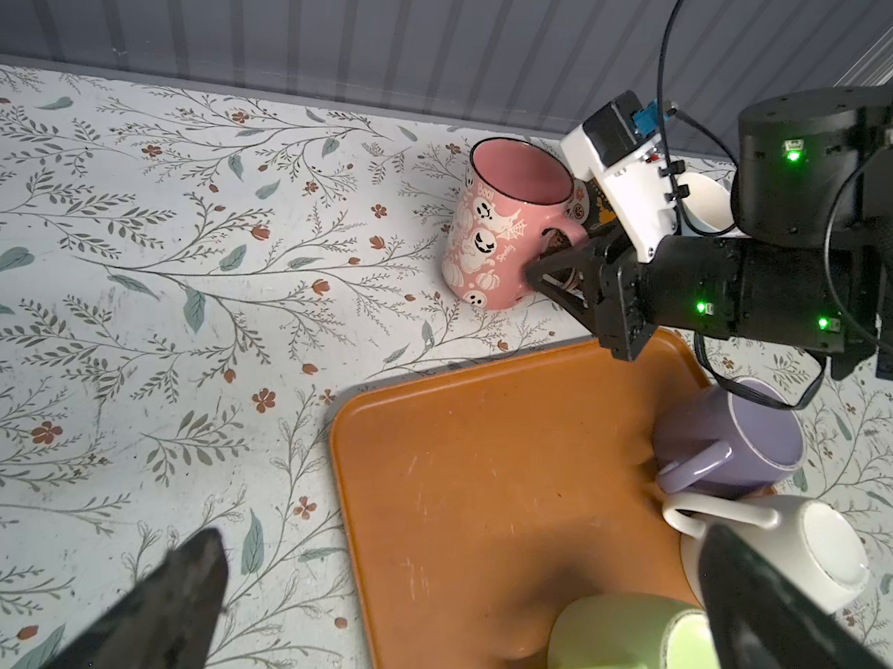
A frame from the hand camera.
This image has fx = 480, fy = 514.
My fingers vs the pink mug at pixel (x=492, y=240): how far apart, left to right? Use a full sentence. The side offset from the fingertips to the pink mug at pixel (x=492, y=240) works out to 2.9 centimeters to the right.
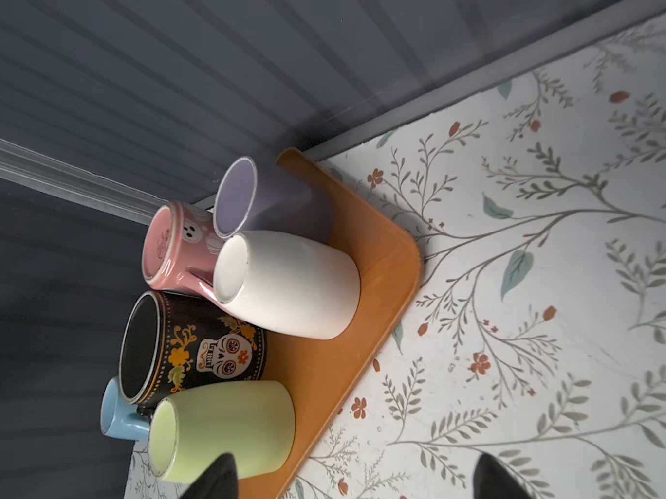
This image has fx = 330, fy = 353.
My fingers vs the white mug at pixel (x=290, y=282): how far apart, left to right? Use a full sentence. The side offset from the fingertips to the white mug at pixel (x=290, y=282) works out to 4.6 centimeters to the left.
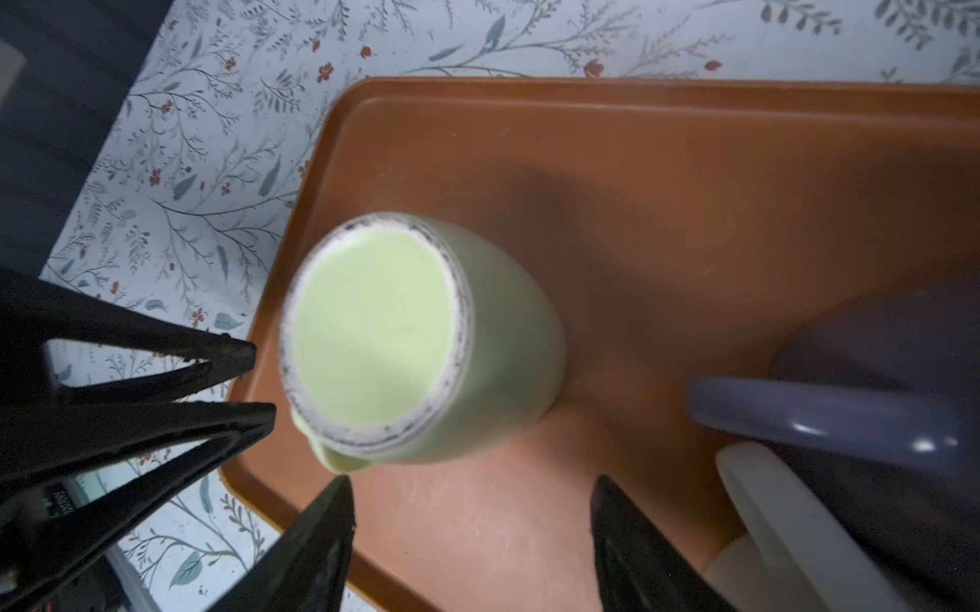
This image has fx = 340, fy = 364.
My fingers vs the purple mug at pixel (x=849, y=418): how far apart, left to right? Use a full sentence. The side offset from the fingertips to the purple mug at pixel (x=849, y=418) works out to 8.8 centimeters to the right.
